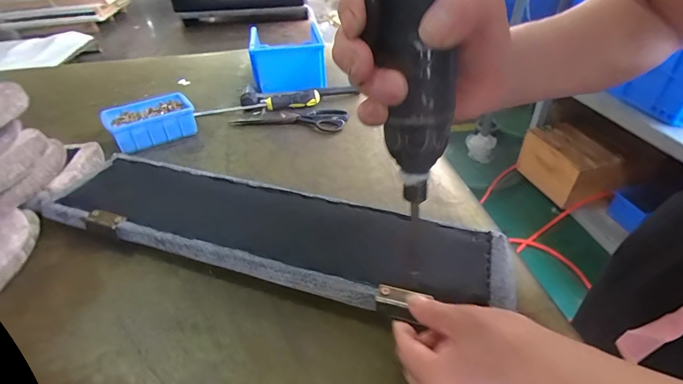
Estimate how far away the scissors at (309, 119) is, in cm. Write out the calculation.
Edge pixels: (228, 122), (347, 122)
Physical size across the view ≈ 22.7 cm
Apparent size = 347 - 228 = 119 px
Focal length ≈ 360 px
Distance from the camera = focal length * physical size / apparent size = 360 * 22.7 / 119 = 68.7 cm
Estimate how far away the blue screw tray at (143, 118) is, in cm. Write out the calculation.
Edge pixels: (104, 127), (193, 105)
Physical size across the view ≈ 16.2 cm
Apparent size = sqrt((193 - 104)^2 + (127 - 105)^2) = 92 px
Distance from the camera = focal length * physical size / apparent size = 360 * 16.2 / 92 = 63.4 cm
